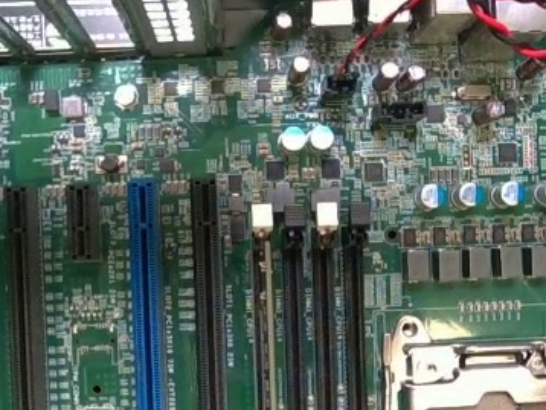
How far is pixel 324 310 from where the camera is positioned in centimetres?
20.3

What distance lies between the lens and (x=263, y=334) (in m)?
0.20

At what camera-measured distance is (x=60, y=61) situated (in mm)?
205

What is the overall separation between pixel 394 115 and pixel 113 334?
0.12m

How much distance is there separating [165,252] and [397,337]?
8.4 centimetres

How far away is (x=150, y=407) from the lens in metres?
0.19

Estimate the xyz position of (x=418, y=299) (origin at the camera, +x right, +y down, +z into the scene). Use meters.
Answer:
(0.050, 0.033, 0.207)

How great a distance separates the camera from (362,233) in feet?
0.63

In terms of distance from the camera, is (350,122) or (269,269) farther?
(350,122)

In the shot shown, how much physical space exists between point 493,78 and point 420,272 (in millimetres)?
72

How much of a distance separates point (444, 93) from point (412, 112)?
17 millimetres

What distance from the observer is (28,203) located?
19.6 cm

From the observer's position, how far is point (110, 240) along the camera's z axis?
0.20 metres

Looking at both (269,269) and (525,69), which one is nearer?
(269,269)

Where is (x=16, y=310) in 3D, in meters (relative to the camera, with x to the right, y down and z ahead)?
(-0.085, 0.035, 0.191)

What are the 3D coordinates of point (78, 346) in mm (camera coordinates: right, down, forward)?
(-67, 48, 199)

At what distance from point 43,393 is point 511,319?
16.2 cm

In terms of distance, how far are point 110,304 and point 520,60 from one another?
0.16 meters

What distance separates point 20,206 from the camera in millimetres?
195

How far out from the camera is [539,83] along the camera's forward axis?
0.707 ft

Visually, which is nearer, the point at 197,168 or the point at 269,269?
the point at 269,269
